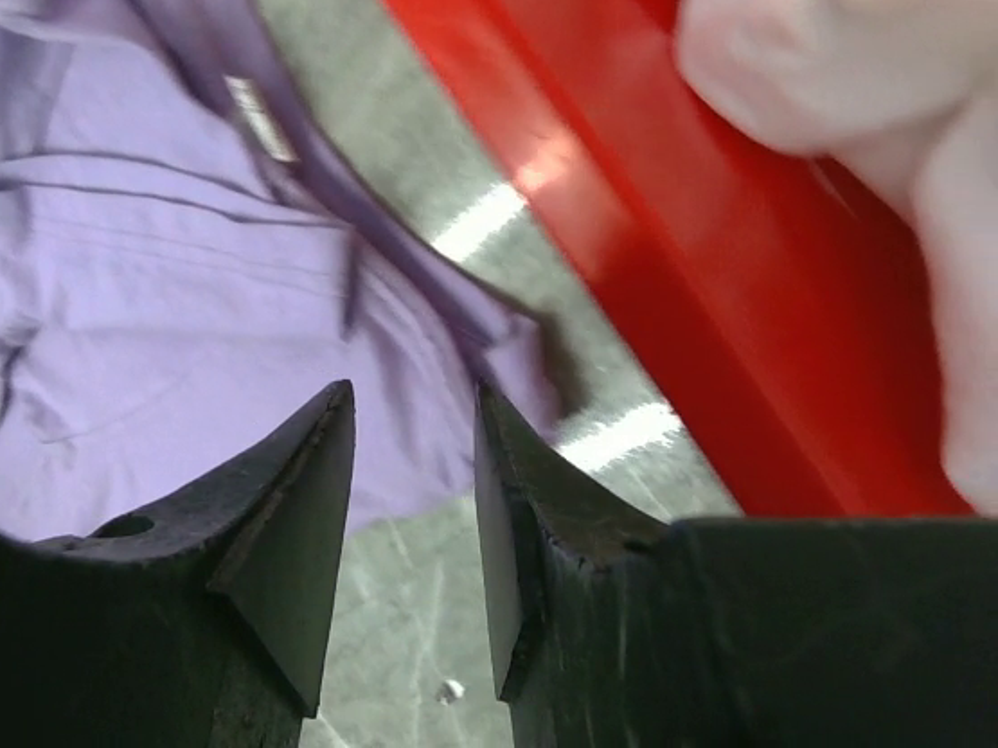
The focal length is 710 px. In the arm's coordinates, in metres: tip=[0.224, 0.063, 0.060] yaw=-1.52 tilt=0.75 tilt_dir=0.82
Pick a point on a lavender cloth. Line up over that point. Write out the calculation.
Lavender cloth: pixel (132, 288)
Spot straight below the gripper: (522, 325)
Gap right in the image ≈ -0.153 m
Gap up in the image ≈ -0.014 m (measured in the arm's xy plane; from this camera angle, the point appears above the landing spot)
Image right, in the arm's axes = (cos(yaw), sin(yaw)) = (cos(-1.52), sin(-1.52)) = (0.051, -0.999)
Image up, in the arm's axes = (-sin(yaw), cos(yaw)) = (0.999, 0.051)
Move = gap right × image right + gap up × image up = -0.153 × (0.051, -0.999) + (-0.014) × (0.999, 0.051) = (-0.022, 0.152) m
New position = tip + move = (0.224, 0.063) + (-0.022, 0.152) = (0.202, 0.215) m
Distance to move = √((-0.022)² + 0.152²) = 0.154 m
Lined up already (within 0.02 m)? 0.154 ≥ 0.02, so no
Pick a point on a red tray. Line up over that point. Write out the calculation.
Red tray: pixel (759, 281)
Spot straight below the gripper: (522, 325)
Gap right in the image ≈ 0.063 m
Gap up in the image ≈ 0.038 m
Image right, in the arm's axes = (cos(yaw), sin(yaw)) = (cos(-1.52), sin(-1.52)) = (0.051, -0.999)
Image up, in the arm's axes = (-sin(yaw), cos(yaw)) = (0.999, 0.051)
Move = gap right × image right + gap up × image up = 0.063 × (0.051, -0.999) + 0.038 × (0.999, 0.051) = (0.041, -0.061) m
New position = tip + move = (0.224, 0.063) + (0.041, -0.061) = (0.265, 0.002) m
Distance to move = √(0.041² + (-0.061)²) = 0.073 m
Lined up already (within 0.02 m)? 0.073 ≥ 0.02, so no
